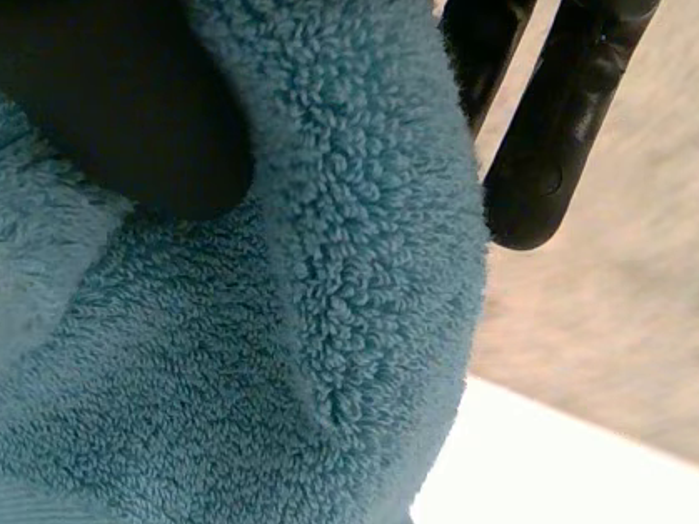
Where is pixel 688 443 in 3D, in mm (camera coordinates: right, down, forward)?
(313, 167, 631)

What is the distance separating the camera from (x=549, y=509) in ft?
1.605

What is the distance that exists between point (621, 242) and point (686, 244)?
0.176 feet

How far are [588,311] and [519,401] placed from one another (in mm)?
108

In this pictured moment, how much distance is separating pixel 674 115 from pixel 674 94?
19 mm

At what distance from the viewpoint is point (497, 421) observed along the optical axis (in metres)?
0.600

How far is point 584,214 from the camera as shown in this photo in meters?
0.626

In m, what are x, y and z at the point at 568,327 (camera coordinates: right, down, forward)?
(0.210, 0.063, 0.649)

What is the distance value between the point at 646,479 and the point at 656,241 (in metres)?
0.208

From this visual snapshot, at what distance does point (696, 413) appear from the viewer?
2.050 ft

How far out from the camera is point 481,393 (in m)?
0.646

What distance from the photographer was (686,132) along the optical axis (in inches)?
23.08

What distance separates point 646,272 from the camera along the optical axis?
618 mm

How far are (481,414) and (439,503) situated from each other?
0.158m

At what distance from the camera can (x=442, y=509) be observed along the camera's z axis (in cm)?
44.9

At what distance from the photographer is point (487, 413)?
609 millimetres

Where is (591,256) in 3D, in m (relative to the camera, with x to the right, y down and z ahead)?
(0.227, -0.006, 0.631)
